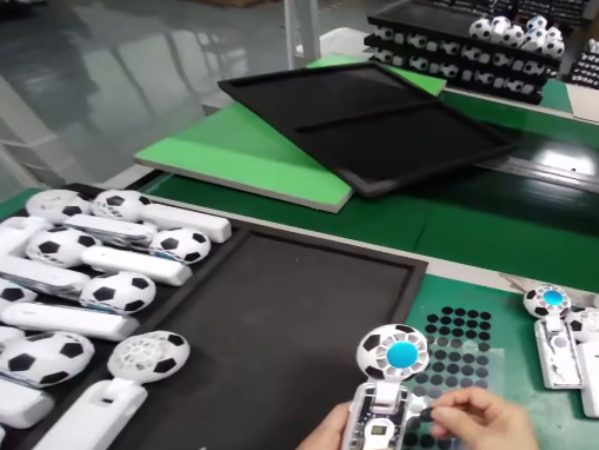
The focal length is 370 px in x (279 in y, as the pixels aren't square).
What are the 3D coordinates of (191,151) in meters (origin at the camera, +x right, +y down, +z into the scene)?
(-0.169, -0.171, 0.774)

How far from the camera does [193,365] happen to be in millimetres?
466

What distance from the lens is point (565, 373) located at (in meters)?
0.359

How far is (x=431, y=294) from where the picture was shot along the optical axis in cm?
49.2

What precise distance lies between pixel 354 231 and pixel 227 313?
24.4cm

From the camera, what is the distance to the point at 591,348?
0.365 meters

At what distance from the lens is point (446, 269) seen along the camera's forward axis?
0.513 metres

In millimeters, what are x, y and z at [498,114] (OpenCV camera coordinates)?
(629, -485, 1075)

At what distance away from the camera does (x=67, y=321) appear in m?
0.505

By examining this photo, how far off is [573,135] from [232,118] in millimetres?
1028

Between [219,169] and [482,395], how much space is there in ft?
2.023

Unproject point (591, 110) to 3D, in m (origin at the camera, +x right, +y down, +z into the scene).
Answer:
(0.872, -0.483, 0.917)

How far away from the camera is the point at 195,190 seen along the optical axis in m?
0.751

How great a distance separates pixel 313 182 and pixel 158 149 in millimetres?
288

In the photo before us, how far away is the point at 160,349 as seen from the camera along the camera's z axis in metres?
0.443

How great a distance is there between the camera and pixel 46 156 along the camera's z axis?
0.649m
